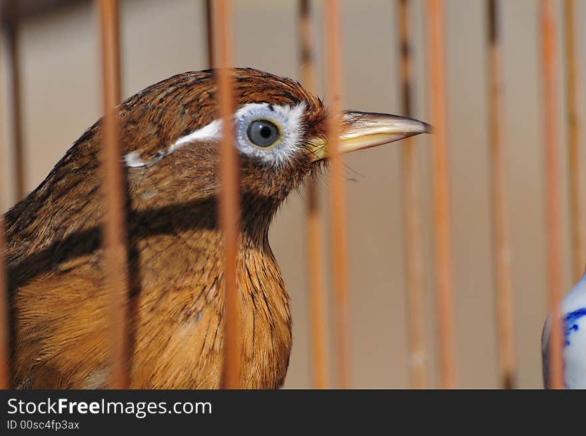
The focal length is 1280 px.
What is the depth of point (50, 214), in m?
0.23
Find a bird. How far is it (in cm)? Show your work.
Pixel: (170, 234)
Edge pixels: (14, 387), (317, 98)
Size in pixels = √((317 - 14)² + (387 - 98)²) = 419 px
Real size ≈ 7.3 cm
Distance from the camera = focal length · real size / size in pixels = 1280 · 7.3 / 419 = 22.3 cm
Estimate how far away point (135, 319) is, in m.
0.21
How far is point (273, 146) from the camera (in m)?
0.23
